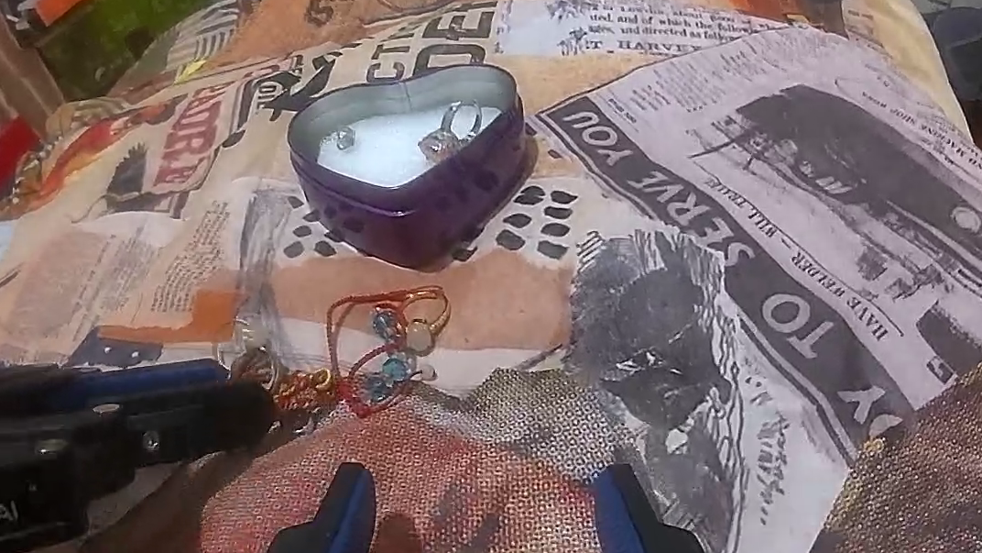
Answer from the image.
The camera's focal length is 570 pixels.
### Is the breadth of the purple heart tin smaller than 0.044m? (Y/N)
N

### Depth estimate for the printed bedspread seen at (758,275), please. In meters, please.
0.166m

